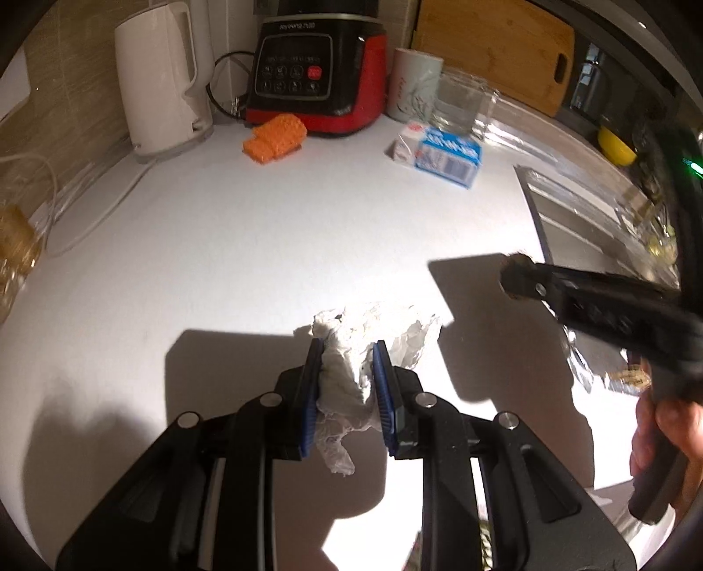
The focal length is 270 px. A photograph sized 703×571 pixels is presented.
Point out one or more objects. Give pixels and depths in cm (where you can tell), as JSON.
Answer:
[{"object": "orange foam net", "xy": [276, 137]}, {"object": "red appliance", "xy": [314, 79], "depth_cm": 27.7}, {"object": "crumpled white tissue", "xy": [345, 374], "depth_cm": 10.5}, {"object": "white kettle", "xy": [161, 79]}]

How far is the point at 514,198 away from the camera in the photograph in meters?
0.303

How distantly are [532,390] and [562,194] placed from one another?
1.428 ft

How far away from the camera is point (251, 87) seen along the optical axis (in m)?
0.310

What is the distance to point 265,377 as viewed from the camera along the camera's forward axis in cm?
15.4

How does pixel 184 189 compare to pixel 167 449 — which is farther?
pixel 184 189

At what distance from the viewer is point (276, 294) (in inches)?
7.45

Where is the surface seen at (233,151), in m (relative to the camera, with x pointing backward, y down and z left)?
(-0.314, -0.182, 0.156)

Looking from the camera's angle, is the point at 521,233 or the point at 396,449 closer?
the point at 396,449

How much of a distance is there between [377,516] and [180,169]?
413 millimetres

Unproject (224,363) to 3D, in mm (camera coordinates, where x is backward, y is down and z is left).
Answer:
(-156, 50, 79)

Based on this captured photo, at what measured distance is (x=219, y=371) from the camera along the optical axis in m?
0.152

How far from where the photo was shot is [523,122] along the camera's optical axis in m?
0.389

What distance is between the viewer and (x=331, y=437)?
102 millimetres

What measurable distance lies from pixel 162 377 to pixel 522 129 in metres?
0.669

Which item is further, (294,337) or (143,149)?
(143,149)

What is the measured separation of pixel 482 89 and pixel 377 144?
22.9 centimetres

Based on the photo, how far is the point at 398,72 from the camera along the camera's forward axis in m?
0.337
